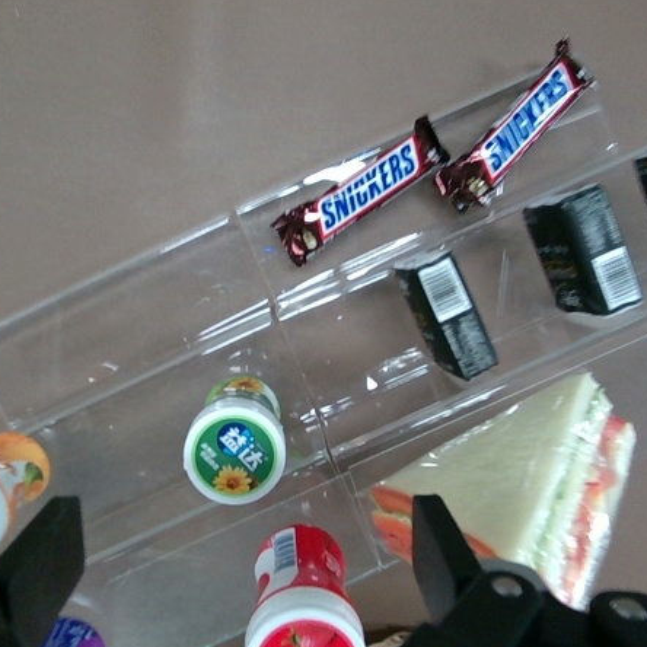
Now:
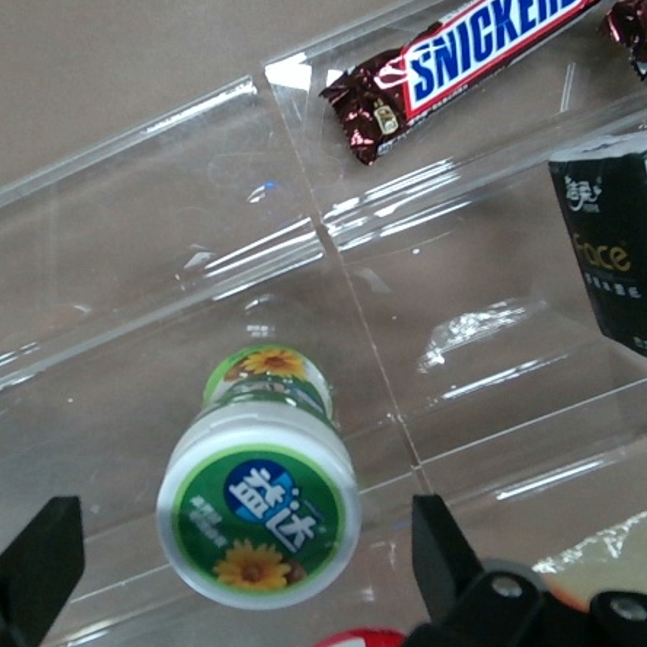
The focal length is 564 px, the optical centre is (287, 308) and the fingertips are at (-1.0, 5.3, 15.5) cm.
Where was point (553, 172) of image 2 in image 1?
[393, 274]
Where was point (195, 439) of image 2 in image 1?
[202, 416]
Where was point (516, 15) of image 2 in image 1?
[379, 181]
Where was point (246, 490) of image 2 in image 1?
[228, 439]
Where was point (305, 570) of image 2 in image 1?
[258, 481]
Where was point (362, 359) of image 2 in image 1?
[297, 383]
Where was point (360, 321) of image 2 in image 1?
[299, 364]
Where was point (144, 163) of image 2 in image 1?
[162, 268]
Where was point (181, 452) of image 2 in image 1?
[194, 423]
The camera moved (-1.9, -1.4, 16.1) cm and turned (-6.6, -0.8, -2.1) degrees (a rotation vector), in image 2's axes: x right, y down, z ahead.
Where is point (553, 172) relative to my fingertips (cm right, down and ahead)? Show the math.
Same point in image 1: (393, 274)
Lens distortion: small
Corrected for the turn = (393, 274) rotated by (6.6, 0.8, 2.1) degrees = (405, 212)
Disparity in x = 405 - 553 = -148 px
Pixels from centre = 405 - 287 = 118 px
Depth = (focal length * move right - pixels from centre * move ahead) / disparity = (564 * (-1.9) - 118 * 16.1) / (-148) = (-1071.6 - 1899.8) / (-148) = -2971.4 / (-148) = 20.1 cm
Right of the camera = (x - centre x) * depth / focal length = (553 - 287) * 20.1 / 564 = 9.5 cm
Down from the camera = (y - centre y) * depth / focal length = (172 - 308) * 20.1 / 564 = -4.8 cm
Offset = (right, down, depth) - fingertips = (9.5, -4.8, 20.1) - (-1.0, 5.3, 15.5) = (10.5, -10.1, 4.6) cm
Would closing now pinch that exact spot? no
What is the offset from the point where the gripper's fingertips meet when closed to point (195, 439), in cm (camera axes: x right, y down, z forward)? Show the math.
Same point in image 1: (202, 416)
Lens distortion: small
Corrected for the turn = (202, 416) rotated by (6.6, 0.8, 2.1) degrees = (209, 347)
Disparity in y = 347 - 439 = -92 px
Pixels from centre = 347 - 308 = 39 px
Depth = (focal length * move down - pixels from centre * move ahead) / disparity = (564 * (-1.4) - 39 * 16.1) / (-92) = (-789.6 - 627.9) / (-92) = -1417.5 / (-92) = 15.4 cm
Right of the camera = (x - centre x) * depth / focal length = (195 - 287) * 15.4 / 564 = -2.5 cm
Down from the camera = (y - centre y) * depth / focal length = (439 - 308) * 15.4 / 564 = 3.6 cm
Offset = (right, down, depth) - fingertips = (-2.5, 3.6, 15.4) - (-1.0, 5.3, 15.5) = (-1.5, -1.7, -0.1) cm
Would closing now pinch that exact spot? maybe
